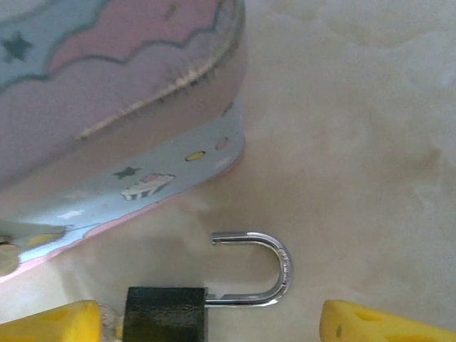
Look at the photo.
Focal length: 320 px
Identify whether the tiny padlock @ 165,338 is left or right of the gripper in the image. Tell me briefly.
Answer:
Left, that's it.
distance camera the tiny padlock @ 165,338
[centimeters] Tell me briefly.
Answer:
Its depth is about 10.4 centimetres.
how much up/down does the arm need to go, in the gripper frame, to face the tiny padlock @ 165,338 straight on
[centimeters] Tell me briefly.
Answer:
Go 1.5 centimetres down.
